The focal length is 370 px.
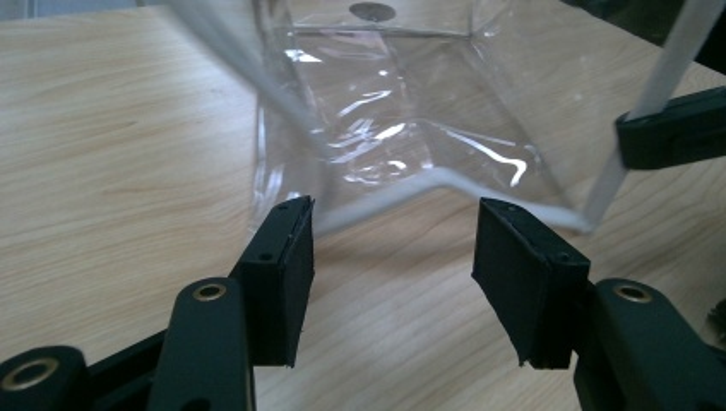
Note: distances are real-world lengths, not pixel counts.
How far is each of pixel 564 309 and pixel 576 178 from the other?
20.4 centimetres

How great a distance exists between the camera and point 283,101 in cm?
24.9

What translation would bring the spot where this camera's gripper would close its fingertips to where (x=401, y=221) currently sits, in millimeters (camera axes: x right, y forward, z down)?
(11, 90, 1)

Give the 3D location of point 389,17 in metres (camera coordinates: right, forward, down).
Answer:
(0.027, 0.381, -0.193)

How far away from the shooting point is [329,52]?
31.7 centimetres

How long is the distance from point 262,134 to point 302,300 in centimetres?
17.6

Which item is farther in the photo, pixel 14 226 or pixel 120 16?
pixel 120 16

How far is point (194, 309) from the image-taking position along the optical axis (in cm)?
6.3

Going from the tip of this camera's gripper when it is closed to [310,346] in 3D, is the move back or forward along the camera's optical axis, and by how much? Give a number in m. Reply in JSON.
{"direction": "forward", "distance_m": 0.040}

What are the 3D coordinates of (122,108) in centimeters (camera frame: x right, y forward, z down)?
(-16.1, 24.6, -6.5)

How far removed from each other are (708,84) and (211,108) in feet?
1.46

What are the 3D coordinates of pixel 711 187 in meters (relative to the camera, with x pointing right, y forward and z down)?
(0.237, 0.251, -0.013)

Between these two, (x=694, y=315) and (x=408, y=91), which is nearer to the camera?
(x=694, y=315)

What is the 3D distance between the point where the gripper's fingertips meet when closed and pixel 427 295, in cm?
7.4

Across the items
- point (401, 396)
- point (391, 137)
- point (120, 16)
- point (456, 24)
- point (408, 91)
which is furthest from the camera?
point (456, 24)

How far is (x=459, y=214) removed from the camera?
212 mm

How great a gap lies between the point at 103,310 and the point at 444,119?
9.10 inches

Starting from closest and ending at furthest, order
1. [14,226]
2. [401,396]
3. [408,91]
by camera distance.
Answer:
[401,396], [14,226], [408,91]

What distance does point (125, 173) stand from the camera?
0.21m

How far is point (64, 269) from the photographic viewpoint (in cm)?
16.7

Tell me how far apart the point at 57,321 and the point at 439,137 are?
22.6 cm

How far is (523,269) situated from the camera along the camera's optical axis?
77 mm

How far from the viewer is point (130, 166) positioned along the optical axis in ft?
0.70

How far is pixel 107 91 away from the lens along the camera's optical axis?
0.842 feet

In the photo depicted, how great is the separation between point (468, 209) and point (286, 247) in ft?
0.52

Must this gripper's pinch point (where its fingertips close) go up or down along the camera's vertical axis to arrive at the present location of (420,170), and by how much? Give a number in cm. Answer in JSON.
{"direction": "up", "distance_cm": 3.0}

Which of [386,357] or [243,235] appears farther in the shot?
[243,235]
